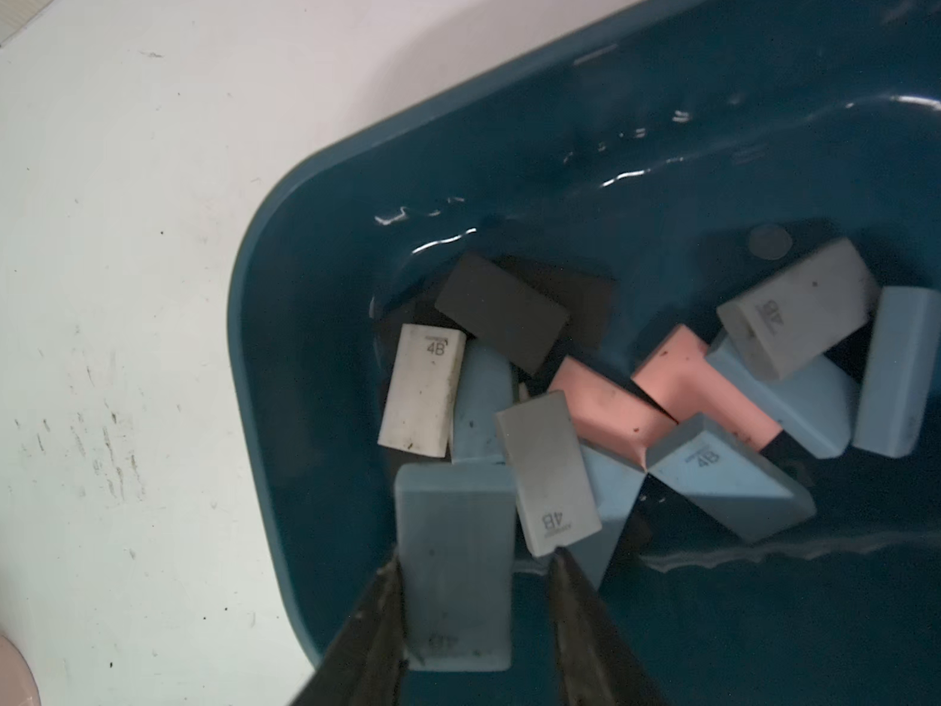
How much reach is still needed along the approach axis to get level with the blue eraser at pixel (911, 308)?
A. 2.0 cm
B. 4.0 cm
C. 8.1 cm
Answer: B. 4.0 cm
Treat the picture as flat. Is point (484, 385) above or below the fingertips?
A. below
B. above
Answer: B. above
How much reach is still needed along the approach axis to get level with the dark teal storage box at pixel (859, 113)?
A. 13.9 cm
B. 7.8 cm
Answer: B. 7.8 cm
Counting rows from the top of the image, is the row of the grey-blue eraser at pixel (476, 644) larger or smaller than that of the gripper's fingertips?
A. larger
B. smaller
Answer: A. larger
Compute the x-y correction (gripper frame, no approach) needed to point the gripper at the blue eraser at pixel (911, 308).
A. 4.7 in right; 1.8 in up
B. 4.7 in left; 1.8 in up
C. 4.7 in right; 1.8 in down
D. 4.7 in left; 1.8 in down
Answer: A. 4.7 in right; 1.8 in up
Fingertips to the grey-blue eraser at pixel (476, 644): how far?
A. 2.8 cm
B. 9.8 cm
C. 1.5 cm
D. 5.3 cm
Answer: C. 1.5 cm
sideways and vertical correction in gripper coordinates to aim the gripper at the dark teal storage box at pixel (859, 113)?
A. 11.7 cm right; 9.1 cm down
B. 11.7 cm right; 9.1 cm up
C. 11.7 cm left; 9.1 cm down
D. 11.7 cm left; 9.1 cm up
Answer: B. 11.7 cm right; 9.1 cm up
